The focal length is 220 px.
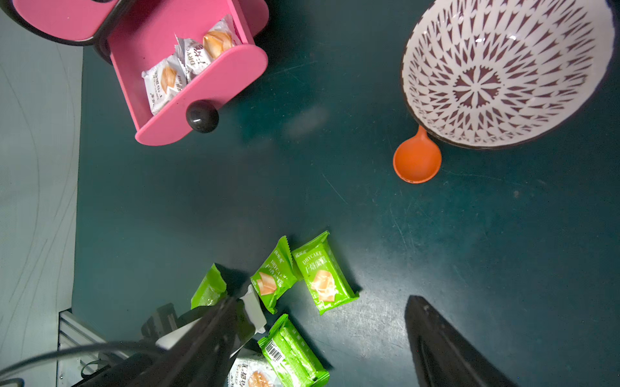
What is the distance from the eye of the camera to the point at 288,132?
0.281 meters

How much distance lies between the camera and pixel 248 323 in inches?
9.89

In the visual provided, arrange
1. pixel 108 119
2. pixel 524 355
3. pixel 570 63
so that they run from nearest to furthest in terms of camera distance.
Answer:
pixel 570 63
pixel 524 355
pixel 108 119

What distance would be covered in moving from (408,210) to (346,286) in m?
0.098

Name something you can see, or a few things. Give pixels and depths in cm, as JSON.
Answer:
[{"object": "orange scoop", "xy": [417, 160], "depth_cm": 21.2}, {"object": "patterned bowl", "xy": [503, 67], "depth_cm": 17.9}]

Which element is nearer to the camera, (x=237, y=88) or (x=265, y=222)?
(x=237, y=88)

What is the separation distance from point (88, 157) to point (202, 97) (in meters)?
0.494

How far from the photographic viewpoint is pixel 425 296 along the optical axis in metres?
0.213

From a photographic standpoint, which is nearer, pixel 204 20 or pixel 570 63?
pixel 570 63

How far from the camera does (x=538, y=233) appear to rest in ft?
0.597

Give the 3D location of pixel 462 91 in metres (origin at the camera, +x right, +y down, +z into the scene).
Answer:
(0.130, -0.081, 0.192)

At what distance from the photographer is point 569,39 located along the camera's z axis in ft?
0.486

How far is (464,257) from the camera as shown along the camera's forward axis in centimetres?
20.1

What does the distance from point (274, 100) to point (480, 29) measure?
0.725 feet

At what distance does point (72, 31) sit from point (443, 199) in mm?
396

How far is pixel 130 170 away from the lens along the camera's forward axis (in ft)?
1.393

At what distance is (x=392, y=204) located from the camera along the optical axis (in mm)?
227

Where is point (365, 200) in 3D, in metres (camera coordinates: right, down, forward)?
(0.056, 0.012, 0.238)
